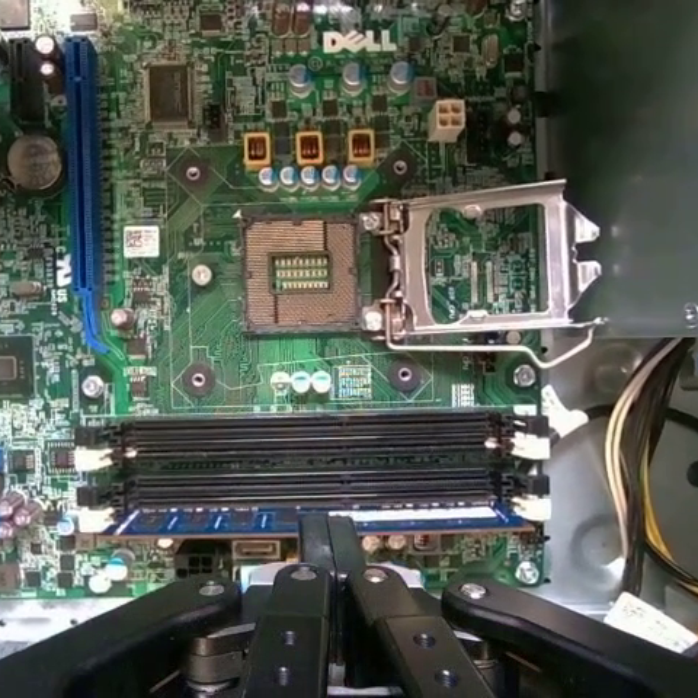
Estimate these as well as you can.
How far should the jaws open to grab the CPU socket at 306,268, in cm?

About 4.0 cm.

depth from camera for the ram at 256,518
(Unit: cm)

About 19.6 cm.

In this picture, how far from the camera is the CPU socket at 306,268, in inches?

About 8.2 in.

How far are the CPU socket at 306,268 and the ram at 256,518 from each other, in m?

About 0.090 m.

